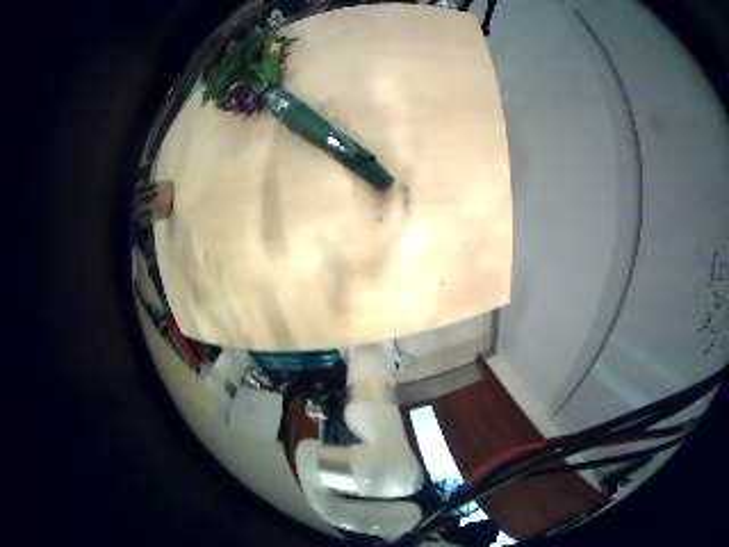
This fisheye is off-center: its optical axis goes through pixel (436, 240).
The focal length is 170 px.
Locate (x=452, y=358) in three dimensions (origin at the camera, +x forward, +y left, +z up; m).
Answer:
(1.269, -0.120, -1.003)

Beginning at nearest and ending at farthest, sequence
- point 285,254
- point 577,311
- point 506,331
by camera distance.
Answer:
point 285,254 < point 577,311 < point 506,331

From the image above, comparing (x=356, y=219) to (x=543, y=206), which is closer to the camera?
(x=356, y=219)

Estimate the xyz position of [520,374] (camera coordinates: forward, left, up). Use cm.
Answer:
(102.3, -64.0, -104.0)

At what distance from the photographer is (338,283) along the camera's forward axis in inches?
10.48

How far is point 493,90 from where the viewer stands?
273mm

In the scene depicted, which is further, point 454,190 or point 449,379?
point 449,379

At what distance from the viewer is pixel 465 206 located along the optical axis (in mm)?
307

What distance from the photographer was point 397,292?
302mm

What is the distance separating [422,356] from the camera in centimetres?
116.0

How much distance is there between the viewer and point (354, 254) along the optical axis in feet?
0.872

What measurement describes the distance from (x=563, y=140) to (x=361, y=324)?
0.924m

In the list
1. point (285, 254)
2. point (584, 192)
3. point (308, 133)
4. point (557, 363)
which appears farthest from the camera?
point (557, 363)

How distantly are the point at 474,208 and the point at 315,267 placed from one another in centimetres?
30.4

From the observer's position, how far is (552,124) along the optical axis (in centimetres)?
55.9

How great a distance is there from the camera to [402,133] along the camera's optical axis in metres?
0.248

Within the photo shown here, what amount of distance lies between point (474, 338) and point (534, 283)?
0.741 meters

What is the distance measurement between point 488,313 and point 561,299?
0.662 m

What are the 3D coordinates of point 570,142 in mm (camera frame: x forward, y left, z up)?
(517, -538, 399)

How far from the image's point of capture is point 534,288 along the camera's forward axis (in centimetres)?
87.8

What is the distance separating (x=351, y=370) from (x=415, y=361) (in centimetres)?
113.2

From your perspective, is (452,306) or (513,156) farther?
(513,156)

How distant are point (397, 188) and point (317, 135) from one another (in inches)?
5.64
